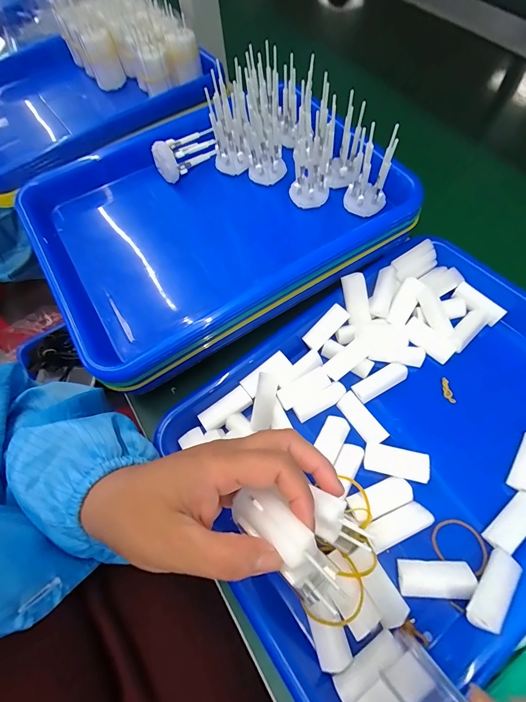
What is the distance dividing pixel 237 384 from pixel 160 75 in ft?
1.352

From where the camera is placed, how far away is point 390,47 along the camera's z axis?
106.8 centimetres

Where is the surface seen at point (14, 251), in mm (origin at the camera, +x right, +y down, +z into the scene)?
(-616, -248, 834)

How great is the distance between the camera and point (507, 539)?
223 millimetres

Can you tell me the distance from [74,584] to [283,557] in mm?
137

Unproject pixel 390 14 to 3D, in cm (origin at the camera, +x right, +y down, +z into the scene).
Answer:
(39.0, -102.2, 100.4)

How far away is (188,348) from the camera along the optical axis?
269 mm

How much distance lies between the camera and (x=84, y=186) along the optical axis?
35.5 centimetres

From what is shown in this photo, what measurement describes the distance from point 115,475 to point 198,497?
6.1 cm

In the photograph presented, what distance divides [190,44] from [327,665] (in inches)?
23.96

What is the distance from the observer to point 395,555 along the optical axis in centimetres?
23.4

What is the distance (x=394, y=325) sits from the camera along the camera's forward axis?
301mm

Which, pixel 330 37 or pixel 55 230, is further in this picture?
pixel 330 37

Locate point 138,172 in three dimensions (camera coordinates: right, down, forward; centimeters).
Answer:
(-13.7, -19.6, 36.8)

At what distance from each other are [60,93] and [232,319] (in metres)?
0.463

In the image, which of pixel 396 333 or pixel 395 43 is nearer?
pixel 396 333

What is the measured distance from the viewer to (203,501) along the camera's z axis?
177 millimetres

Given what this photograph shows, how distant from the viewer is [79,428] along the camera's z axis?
221 millimetres

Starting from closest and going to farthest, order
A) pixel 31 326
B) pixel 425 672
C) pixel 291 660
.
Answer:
pixel 425 672
pixel 291 660
pixel 31 326

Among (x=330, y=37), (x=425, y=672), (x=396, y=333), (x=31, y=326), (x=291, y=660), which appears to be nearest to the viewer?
(x=425, y=672)

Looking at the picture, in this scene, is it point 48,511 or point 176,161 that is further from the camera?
point 176,161

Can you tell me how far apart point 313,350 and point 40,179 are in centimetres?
32.2

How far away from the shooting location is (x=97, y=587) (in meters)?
0.218
